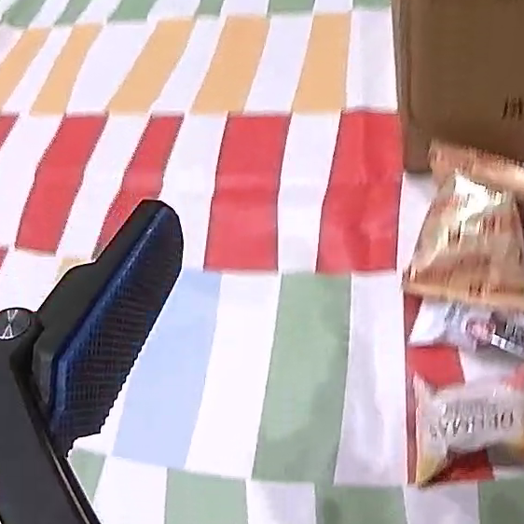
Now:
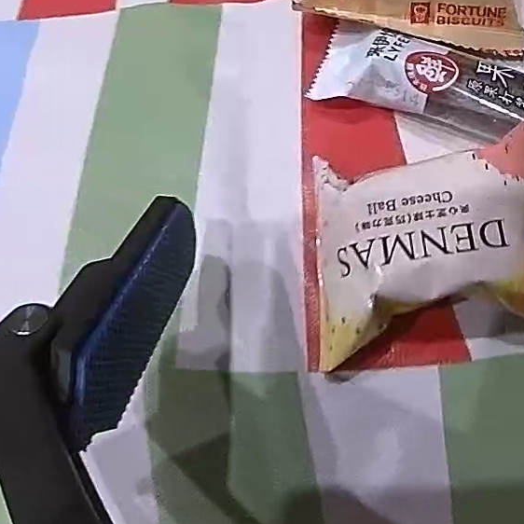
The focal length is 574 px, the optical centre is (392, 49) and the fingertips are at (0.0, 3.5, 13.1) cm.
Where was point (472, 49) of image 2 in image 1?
[505, 311]
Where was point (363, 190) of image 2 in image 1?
[442, 396]
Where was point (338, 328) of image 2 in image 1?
[428, 464]
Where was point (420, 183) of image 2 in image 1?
[473, 393]
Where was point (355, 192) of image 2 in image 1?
[438, 397]
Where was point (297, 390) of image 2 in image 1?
[402, 495]
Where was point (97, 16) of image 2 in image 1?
[265, 275]
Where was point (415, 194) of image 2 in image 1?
[470, 399]
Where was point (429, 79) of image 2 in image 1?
[478, 335]
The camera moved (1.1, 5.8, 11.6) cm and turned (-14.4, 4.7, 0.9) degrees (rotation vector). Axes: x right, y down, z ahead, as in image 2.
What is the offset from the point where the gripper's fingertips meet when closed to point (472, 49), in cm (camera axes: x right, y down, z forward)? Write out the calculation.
In image 1: (505, 311)
Lens distortion: too large to triangulate
Depth ~ 16.1 cm
Right of the camera = (x - centre x) * depth / focal length = (472 - 392) * 16.1 / 574 = 2.2 cm
Down from the camera = (y - centre y) * depth / focal length = (49 - 49) * 16.1 / 574 = 0.0 cm
Offset = (right, down, depth) - fingertips = (2.2, 0.0, 16.1) - (0.0, 3.5, 13.1) = (2.2, -3.5, 3.0) cm
Between the fingers? no
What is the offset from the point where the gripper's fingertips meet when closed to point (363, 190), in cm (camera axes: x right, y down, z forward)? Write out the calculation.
In image 1: (442, 396)
Lens distortion: too large to triangulate
Depth ~ 11.5 cm
Right of the camera = (x - centre x) * depth / focal length = (363 - 392) * 11.5 / 574 = -0.6 cm
Down from the camera = (y - centre y) * depth / focal length = (190 - 49) * 11.5 / 574 = 2.8 cm
Offset = (right, down, depth) - fingertips = (-0.6, 2.8, 11.5) - (0.0, 3.5, 13.1) = (-0.6, -0.7, -1.6) cm
Between the fingers? yes
